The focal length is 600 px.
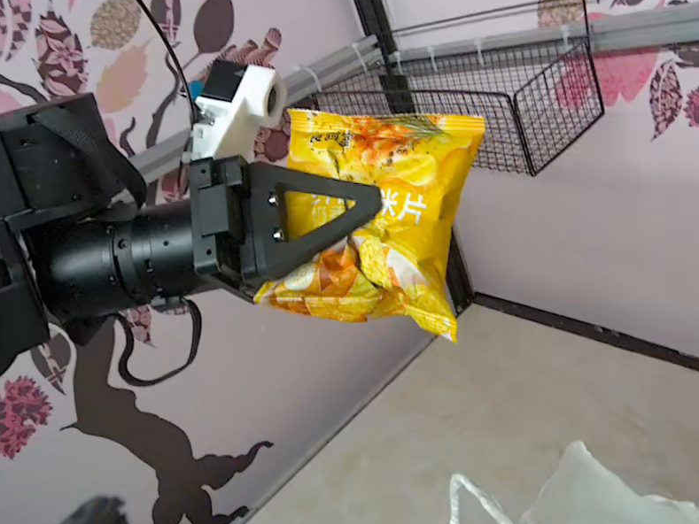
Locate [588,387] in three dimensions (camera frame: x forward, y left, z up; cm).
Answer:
(78.0, -31.8, -15.1)

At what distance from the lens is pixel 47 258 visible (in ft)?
1.23

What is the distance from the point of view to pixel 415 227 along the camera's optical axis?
353 mm

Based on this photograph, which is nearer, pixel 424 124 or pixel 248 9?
pixel 424 124

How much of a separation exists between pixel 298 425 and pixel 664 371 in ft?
1.73

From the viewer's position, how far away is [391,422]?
2.885 ft

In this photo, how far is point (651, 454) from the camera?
2.177 feet

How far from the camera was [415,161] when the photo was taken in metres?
0.36

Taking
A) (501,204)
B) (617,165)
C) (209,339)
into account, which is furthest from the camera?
(501,204)

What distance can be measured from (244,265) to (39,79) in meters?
0.47

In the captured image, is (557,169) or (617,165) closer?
(617,165)

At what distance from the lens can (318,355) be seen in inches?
37.43

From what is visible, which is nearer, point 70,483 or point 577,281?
point 70,483

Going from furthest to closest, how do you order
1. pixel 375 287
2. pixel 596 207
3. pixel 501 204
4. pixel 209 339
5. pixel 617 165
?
pixel 501 204, pixel 209 339, pixel 596 207, pixel 617 165, pixel 375 287

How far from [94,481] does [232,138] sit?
1.851 ft

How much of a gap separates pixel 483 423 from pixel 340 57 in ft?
1.71

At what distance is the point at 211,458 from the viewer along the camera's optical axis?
34.56 inches

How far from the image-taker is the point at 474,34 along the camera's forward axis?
76.6 cm

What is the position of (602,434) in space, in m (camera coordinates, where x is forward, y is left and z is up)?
(0.714, -0.306, -0.190)

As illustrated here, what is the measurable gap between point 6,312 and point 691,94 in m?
0.64

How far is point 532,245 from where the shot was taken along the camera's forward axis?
2.976 ft

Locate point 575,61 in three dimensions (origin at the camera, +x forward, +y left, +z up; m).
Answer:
(0.663, -0.271, 0.225)

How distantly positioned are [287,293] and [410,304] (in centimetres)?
7.6
